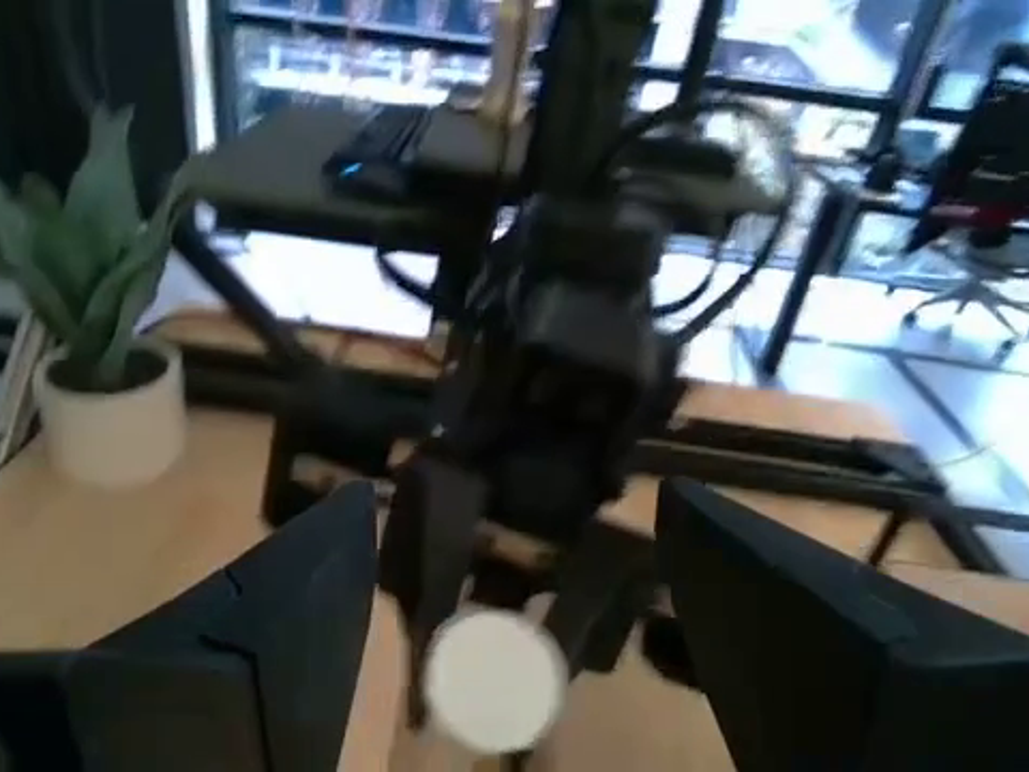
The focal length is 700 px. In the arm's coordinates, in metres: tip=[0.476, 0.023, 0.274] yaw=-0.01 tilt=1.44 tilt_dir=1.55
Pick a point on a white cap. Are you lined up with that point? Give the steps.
White cap: at (494, 661)
Where the gripper would land, going straight down: (482, 714)
Error right in the picture ≈ 0.001 m
Error up in the picture ≈ 0.008 m
Picture right, in the arm's axes = (cos(yaw), sin(yaw)) = (cos(-0.01), sin(-0.01)) = (1.000, -0.010)
Picture up, in the arm's axes = (-sin(yaw), cos(yaw)) = (0.010, 1.000)
Move = error right × picture right + error up × picture up = 0.001 × (1.000, -0.010) + 0.008 × (0.010, 1.000) = (0.001, 0.008) m
Target = tip + move = (0.476, 0.023) + (0.001, 0.008) = (0.477, 0.031) m
Length of the move = √(0.001² + 0.008²) = 0.008 m
Lined up (within 0.02 m)? 0.008 < 0.02, so yes
